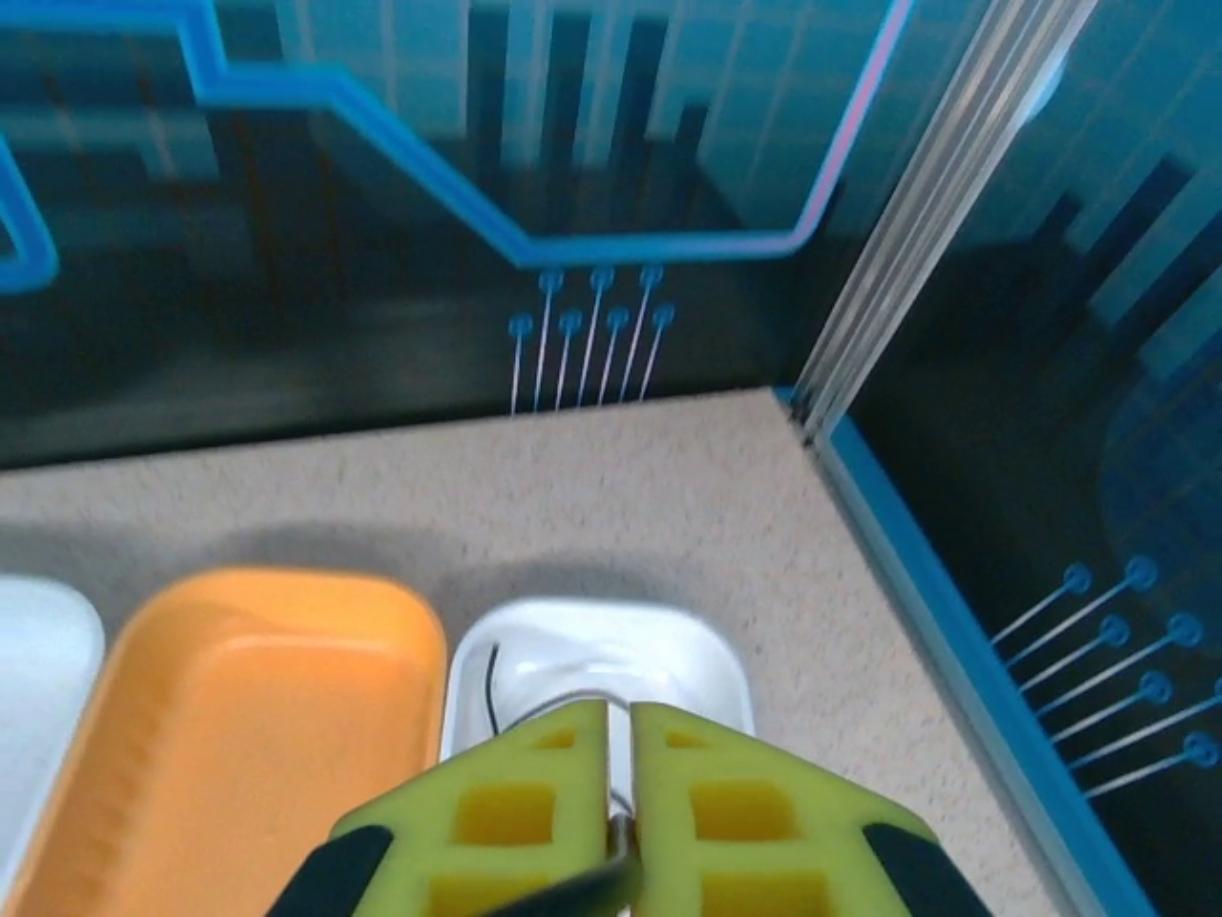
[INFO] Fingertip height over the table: 35.6 cm
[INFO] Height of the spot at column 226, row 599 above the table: 4.6 cm
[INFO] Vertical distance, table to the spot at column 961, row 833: 0.0 cm
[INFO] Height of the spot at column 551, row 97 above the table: 24.9 cm
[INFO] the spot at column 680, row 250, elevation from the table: 14.5 cm
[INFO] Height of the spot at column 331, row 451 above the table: 0.0 cm
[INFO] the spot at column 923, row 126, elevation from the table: 23.9 cm
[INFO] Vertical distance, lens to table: 44.9 cm
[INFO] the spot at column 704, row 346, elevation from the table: 5.1 cm
